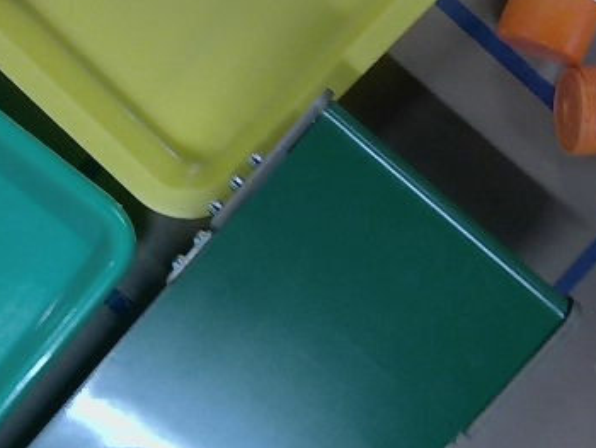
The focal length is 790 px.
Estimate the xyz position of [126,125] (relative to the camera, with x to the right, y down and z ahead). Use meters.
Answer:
(-0.088, -0.051, 0.407)

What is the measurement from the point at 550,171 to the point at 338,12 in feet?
0.473

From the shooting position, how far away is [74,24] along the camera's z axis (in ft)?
1.340

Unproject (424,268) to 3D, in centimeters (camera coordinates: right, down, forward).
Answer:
(5.8, 2.0, 36.2)

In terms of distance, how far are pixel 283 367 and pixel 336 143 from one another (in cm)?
10.7

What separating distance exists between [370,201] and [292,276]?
5.0 centimetres

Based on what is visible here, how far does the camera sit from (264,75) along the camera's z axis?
1.355 ft

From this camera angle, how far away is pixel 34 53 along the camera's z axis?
1.288 feet

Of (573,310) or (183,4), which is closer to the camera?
(573,310)

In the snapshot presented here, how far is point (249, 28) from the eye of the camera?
0.409m

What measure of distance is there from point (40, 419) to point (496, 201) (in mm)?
279

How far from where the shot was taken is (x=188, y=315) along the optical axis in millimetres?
368

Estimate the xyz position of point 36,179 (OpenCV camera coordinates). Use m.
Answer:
(-0.138, -0.024, 0.422)

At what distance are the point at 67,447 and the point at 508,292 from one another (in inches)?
8.57

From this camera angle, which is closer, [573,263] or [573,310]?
[573,310]

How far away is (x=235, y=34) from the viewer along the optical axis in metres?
0.409

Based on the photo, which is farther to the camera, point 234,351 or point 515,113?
point 515,113

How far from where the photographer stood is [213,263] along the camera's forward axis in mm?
364

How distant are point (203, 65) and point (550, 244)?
21.2 centimetres

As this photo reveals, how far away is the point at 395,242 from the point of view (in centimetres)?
36.0

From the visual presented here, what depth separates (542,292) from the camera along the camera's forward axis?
363mm
